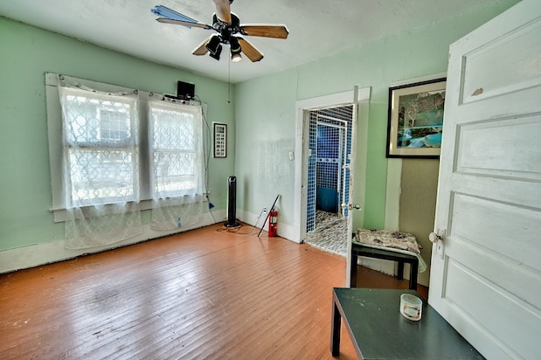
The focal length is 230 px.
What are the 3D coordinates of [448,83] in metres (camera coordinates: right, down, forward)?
(1.07, -0.58, 1.40)

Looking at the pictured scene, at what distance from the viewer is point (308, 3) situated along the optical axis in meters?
2.01

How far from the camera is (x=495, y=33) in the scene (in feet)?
3.61

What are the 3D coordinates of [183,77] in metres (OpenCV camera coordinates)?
(-1.42, -1.67, 3.75)

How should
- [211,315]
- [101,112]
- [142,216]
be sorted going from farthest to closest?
1. [142,216]
2. [101,112]
3. [211,315]

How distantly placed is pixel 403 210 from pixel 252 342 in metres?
1.94

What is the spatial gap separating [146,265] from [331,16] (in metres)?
3.35

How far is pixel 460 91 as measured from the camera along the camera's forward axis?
1298 millimetres

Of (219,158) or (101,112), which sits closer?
(101,112)

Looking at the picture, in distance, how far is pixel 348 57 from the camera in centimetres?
288

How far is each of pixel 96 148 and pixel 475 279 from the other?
12.3ft

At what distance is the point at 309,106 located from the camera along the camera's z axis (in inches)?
131

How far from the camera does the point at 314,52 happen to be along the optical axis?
118 inches

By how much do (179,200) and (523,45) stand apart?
12.8ft

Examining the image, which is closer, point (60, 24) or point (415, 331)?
point (415, 331)

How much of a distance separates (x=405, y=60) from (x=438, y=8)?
1.55ft

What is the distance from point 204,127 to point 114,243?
2.25 metres

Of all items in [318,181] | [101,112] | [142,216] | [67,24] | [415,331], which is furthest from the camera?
[318,181]

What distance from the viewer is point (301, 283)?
245 centimetres

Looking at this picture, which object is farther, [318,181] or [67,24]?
[318,181]

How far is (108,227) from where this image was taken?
3.09 m

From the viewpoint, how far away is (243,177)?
4.52m

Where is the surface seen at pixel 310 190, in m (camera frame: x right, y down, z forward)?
(0.65, 0.18, 3.76)
